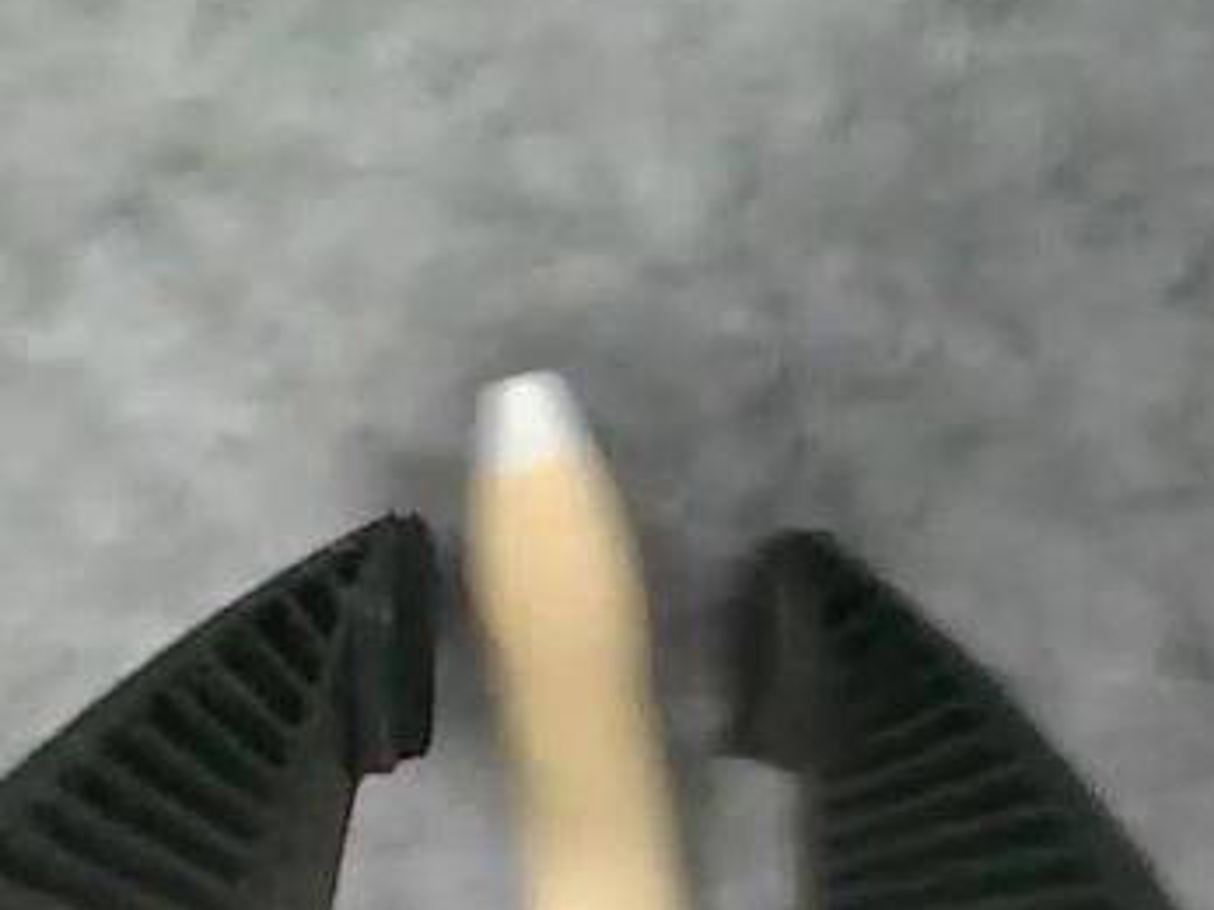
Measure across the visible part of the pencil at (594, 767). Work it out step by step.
True size: about 1.2 cm
Edges: (508, 781), (663, 756)
Apparent size = sqrt((663 - 508)^2 + (781 - 756)^2) = 157 px
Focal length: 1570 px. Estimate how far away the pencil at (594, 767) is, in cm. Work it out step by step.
Distance from the camera = focal length * true size / apparent size = 1570 * 1.2 / 157 = 12.0 cm
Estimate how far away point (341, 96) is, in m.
0.117
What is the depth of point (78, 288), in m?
0.118
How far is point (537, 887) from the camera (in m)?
0.124
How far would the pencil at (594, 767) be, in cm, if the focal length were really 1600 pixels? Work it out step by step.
Distance from the camera = focal length * true size / apparent size = 1600 * 1.2 / 157 = 12.2 cm
